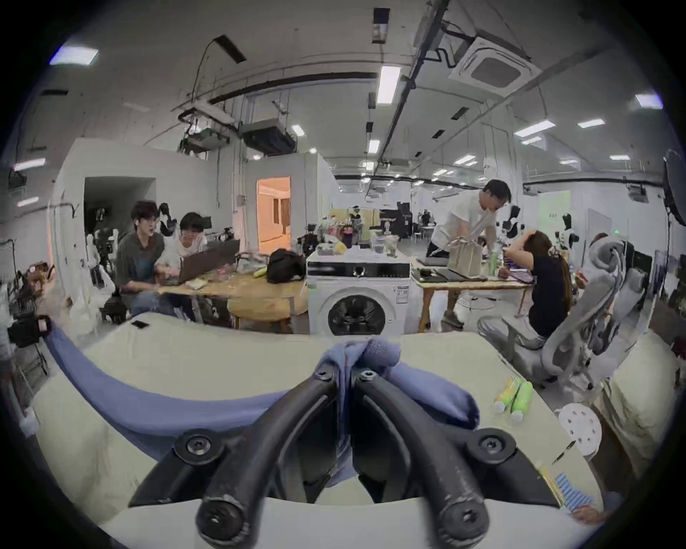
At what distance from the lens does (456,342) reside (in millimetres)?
797

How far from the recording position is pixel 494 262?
3.776 ft

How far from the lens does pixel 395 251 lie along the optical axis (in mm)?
1225

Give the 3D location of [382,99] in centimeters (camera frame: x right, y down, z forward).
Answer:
(75.1, -329.5, 284.2)

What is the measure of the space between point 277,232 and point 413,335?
612.3 centimetres

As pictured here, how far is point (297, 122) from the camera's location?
608.6cm

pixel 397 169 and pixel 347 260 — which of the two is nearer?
pixel 347 260

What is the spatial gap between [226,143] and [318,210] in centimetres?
351.0

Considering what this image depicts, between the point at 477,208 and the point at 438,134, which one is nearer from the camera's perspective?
the point at 477,208

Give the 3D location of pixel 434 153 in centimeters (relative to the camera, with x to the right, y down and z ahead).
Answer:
(389.8, -518.9, 711.1)

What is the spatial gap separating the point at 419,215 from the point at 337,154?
13.343 feet

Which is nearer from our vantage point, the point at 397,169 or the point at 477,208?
the point at 477,208

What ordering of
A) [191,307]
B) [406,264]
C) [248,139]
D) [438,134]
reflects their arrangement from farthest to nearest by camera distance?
[438,134]
[248,139]
[191,307]
[406,264]

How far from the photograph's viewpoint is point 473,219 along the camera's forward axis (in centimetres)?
137.1

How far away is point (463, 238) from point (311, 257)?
93.9 cm

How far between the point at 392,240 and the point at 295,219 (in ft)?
17.16

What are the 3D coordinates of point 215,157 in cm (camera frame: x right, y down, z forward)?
(-381.0, -352.2, 463.8)

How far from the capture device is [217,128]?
12.946 feet

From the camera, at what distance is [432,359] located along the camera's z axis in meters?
0.70

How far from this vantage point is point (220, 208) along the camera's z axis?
5.13m

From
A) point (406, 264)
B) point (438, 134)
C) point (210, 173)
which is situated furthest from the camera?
point (438, 134)

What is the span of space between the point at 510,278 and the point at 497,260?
160 millimetres

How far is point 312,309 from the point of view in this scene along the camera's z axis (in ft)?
3.90
